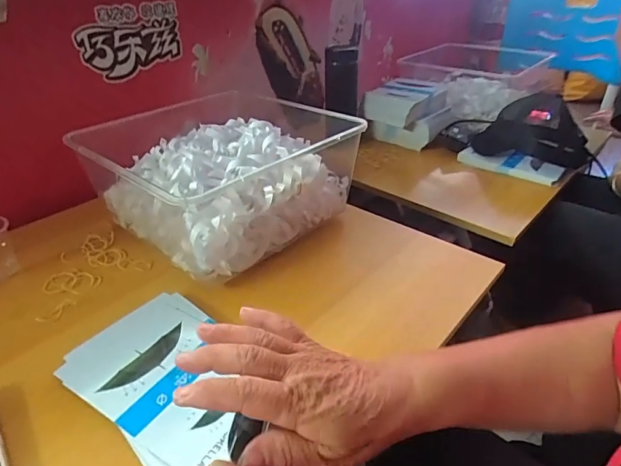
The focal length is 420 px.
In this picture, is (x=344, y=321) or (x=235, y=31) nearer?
(x=344, y=321)

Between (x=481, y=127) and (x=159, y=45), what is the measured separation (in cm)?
72.8

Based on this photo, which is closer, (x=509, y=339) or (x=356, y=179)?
(x=509, y=339)

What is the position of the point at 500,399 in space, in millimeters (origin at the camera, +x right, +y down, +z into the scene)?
(129, 113, 288)

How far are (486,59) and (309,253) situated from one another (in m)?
1.18

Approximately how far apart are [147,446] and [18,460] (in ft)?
0.34

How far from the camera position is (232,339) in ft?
0.88

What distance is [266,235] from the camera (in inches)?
20.64

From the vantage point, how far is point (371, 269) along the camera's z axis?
55.2 centimetres

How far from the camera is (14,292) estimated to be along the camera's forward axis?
52.0 centimetres

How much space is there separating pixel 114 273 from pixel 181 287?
0.10m

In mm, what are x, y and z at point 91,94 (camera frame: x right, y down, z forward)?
(-369, -234, 714)

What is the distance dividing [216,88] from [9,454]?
704mm

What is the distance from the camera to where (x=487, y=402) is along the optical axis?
28.5 cm

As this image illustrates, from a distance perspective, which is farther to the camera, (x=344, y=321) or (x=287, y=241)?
(x=287, y=241)

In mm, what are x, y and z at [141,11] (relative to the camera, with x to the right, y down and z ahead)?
(-273, -356, 681)

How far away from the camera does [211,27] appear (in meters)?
0.82

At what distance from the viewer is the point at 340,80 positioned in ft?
2.93

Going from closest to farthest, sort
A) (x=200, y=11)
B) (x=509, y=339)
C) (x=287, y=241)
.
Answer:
(x=509, y=339) < (x=287, y=241) < (x=200, y=11)

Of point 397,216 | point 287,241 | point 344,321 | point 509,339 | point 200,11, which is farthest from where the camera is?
point 397,216

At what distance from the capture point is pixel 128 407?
14.23 inches

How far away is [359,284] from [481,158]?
1.786 feet

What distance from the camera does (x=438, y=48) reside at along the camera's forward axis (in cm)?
122.2
